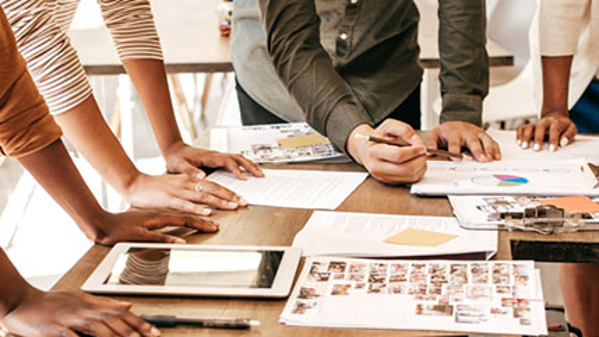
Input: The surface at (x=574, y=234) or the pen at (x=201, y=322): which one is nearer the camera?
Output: The pen at (x=201, y=322), by the look of it.
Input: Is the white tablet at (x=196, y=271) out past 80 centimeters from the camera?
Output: Yep
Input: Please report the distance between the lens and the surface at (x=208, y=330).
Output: 121 centimeters or so.
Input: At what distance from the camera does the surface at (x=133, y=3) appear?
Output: It's 178 centimeters away.
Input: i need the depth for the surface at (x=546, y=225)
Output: The surface at (x=546, y=225) sits about 148 centimeters away.
